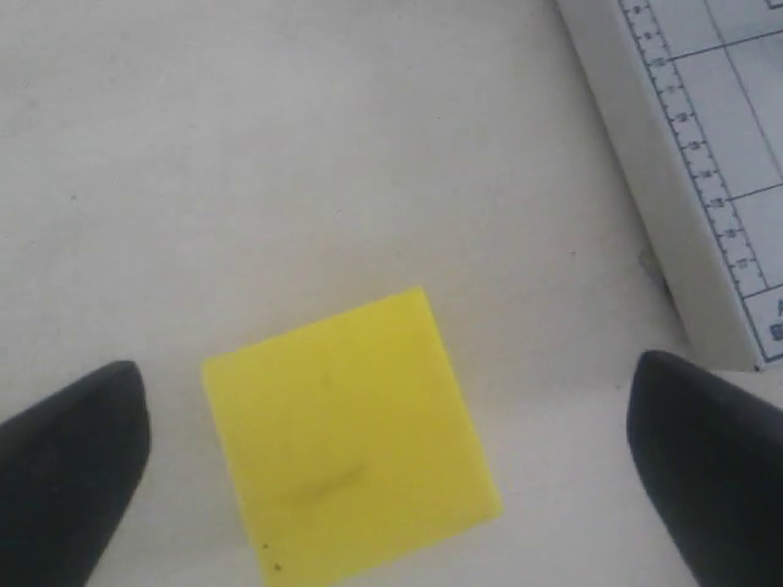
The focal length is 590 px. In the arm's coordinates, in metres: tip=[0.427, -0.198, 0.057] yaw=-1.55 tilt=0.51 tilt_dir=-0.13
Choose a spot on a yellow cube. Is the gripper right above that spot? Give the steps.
Yellow cube: at (351, 446)
Spot straight below the gripper: (369, 395)
Error right in the picture ≈ -0.004 m
Error up in the picture ≈ -0.012 m
Picture right, in the arm's axes = (cos(yaw), sin(yaw)) = (cos(-1.55), sin(-1.55)) = (0.021, -1.000)
Picture up, in the arm's axes = (-sin(yaw), cos(yaw)) = (1.000, 0.021)
Move = error right × picture right + error up × picture up = -0.004 × (0.021, -1.000) + (-0.012) × (1.000, 0.021) = (-0.012, 0.004) m
Target = tip + move = (0.427, -0.198) + (-0.012, 0.004) = (0.415, -0.194) m
Length of the move = √((-0.012)² + 0.004²) = 0.013 m
Lined up (within 0.02 m)? 0.013 < 0.02, so yes
